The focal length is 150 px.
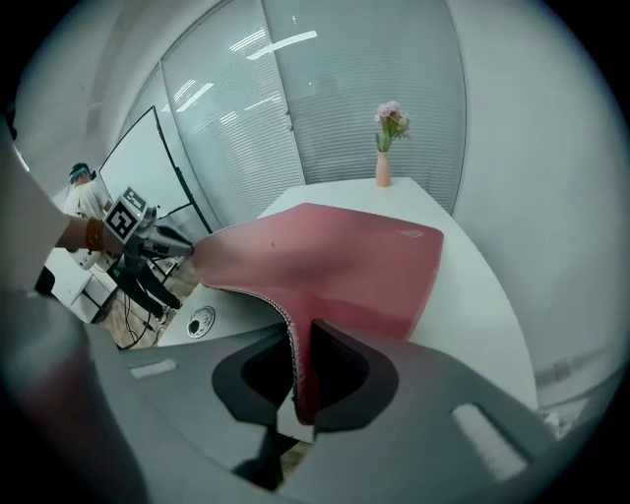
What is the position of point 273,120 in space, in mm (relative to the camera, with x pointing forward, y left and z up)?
(764, 259, 820)

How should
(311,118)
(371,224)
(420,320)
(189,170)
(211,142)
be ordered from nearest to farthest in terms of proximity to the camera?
(420,320) → (371,224) → (311,118) → (211,142) → (189,170)

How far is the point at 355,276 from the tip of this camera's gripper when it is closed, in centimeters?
12.5

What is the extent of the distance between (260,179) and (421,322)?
1.244 metres

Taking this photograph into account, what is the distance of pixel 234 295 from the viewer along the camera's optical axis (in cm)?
24.9

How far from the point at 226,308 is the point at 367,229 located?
0.304 meters

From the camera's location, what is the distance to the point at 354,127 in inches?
27.73

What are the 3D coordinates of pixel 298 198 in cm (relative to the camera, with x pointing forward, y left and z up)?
(58.7, 6.0, 20.2)

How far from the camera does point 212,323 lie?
0.686 ft

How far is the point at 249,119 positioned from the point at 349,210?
1028mm

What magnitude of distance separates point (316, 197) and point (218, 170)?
1.118m

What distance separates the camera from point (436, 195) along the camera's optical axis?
80.1 cm

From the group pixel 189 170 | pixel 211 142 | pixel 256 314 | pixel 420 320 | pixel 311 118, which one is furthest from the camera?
pixel 189 170

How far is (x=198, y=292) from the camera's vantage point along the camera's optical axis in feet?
0.901

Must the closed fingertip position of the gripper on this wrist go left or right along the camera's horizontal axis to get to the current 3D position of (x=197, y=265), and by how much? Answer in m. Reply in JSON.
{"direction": "left", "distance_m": 0.241}

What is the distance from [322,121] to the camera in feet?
2.374

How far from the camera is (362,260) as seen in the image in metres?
0.232

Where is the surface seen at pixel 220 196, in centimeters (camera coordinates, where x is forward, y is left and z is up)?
(126.6, 91.2, 50.2)

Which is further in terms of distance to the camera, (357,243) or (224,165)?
(224,165)

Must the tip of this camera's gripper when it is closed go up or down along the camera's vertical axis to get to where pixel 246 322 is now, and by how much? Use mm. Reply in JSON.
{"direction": "down", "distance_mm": 63}

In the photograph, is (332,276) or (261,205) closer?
(332,276)

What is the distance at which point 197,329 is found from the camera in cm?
20.2

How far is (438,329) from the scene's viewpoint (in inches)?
5.52

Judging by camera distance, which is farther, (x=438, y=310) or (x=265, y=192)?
(x=265, y=192)

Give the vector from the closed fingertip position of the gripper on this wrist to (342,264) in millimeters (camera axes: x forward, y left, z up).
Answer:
(127, -53, 26)

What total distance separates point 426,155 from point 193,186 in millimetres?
2041

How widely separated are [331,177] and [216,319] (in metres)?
0.985
